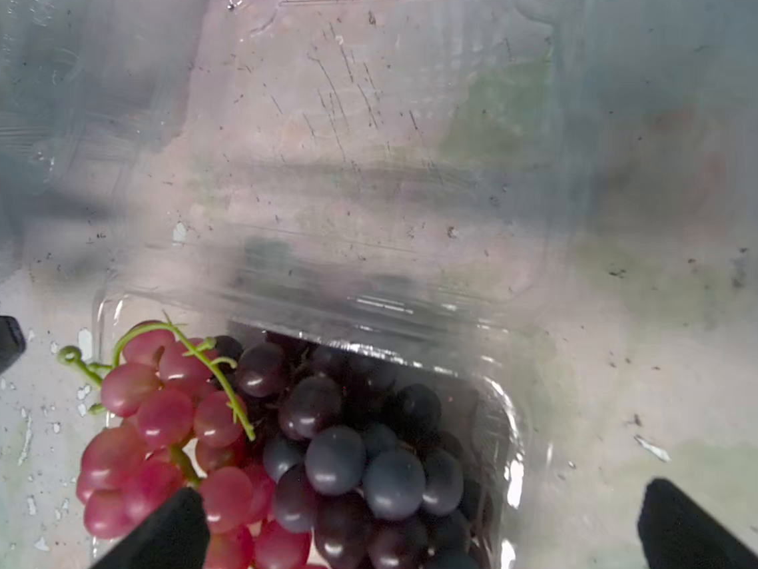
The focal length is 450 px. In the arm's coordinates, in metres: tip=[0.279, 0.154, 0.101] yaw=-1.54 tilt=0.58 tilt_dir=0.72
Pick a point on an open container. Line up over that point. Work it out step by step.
Open container: at (507, 433)
Going straight down, the gripper lands at: (497, 375)
Gap right in the picture ≈ 0.004 m
Gap up in the picture ≈ -0.021 m
Picture right, in the arm's axes = (cos(yaw), sin(yaw)) = (cos(-1.54), sin(-1.54)) = (0.031, -1.000)
Picture up, in the arm's axes = (-sin(yaw), cos(yaw)) = (1.000, 0.031)
Move = gap right * picture right + gap up * picture up = 0.004 * (0.031, -1.000) + (-0.021) * (1.000, 0.031) = (-0.021, -0.005) m
Goal = tip + move = (0.279, 0.154) + (-0.021, -0.005) = (0.258, 0.149) m
Distance to move = sqrt((-0.021)^2 + (-0.005)^2) = 0.022 m
Already lined up (within 0.02 m)? 0.022 >= 0.02, so no
